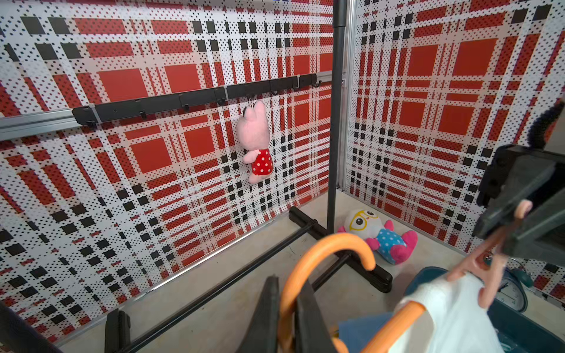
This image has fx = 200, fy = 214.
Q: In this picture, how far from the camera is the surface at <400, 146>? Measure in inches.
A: around 27.4 in
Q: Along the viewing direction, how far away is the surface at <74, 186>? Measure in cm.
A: around 41.5 cm
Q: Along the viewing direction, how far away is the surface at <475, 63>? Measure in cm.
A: around 48.5 cm
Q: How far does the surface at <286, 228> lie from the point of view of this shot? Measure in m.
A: around 0.720 m
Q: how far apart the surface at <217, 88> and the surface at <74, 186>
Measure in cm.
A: around 36.1 cm
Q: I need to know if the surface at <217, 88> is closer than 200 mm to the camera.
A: no
